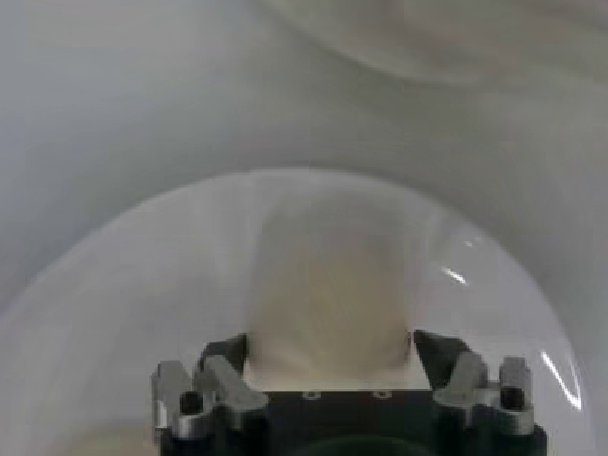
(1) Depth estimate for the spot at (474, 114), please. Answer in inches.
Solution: ~10.5 in
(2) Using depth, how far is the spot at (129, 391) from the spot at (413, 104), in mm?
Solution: ~202 mm
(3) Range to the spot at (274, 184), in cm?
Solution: ~21.5 cm
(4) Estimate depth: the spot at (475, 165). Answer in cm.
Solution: ~26.8 cm
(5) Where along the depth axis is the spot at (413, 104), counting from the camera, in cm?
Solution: ~26.0 cm
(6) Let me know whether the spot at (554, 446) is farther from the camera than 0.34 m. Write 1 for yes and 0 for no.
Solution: 0
